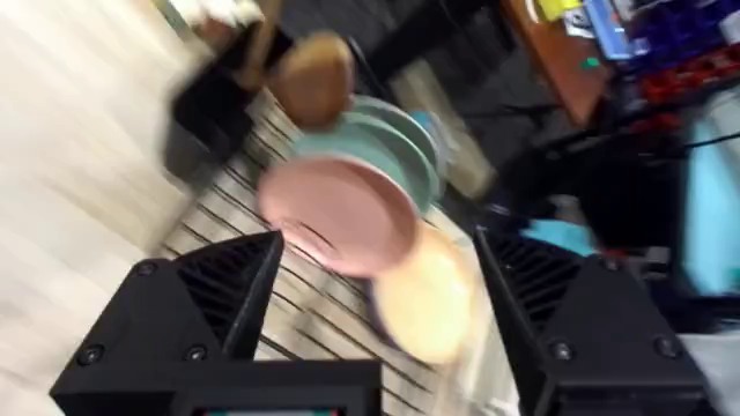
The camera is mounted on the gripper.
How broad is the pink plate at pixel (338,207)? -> 16.9cm.
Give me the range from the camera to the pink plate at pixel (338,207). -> 45.9cm.
